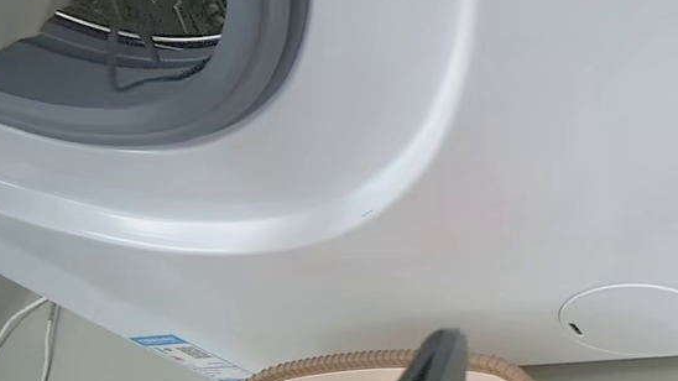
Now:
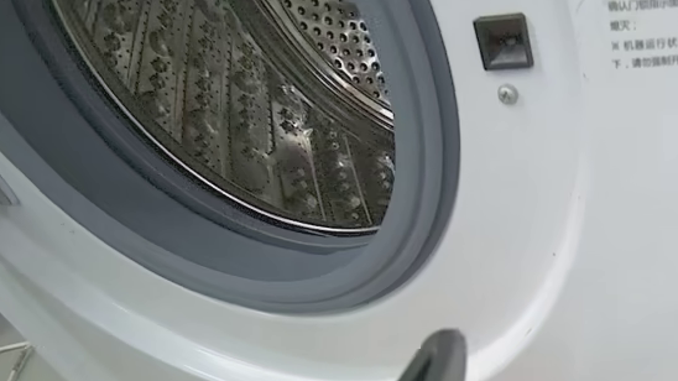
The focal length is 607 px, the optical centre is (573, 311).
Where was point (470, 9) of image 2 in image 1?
out of view
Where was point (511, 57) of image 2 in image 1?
out of view
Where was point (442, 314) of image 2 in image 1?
[362, 72]
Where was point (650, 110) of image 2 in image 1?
out of view
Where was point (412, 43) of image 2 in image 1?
out of view
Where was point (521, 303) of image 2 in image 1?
[447, 12]
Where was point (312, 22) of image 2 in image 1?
out of view
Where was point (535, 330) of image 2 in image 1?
[470, 38]
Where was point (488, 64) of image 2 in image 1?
out of view
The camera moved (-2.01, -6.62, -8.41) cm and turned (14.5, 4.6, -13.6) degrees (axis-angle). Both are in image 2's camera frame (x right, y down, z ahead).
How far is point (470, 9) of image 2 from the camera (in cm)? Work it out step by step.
In image 1: out of view, so can't triangulate
Estimated depth: about 25.3 cm
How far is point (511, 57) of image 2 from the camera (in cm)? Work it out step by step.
In image 1: out of view, so can't triangulate
Estimated depth: about 26.0 cm
